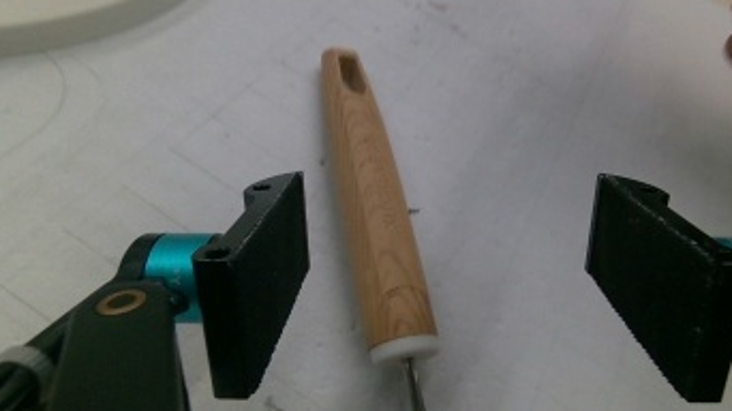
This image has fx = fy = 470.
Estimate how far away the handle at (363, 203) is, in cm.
14.5
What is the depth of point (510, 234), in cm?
17.6
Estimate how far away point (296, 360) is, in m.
0.13
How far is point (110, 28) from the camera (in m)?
0.17
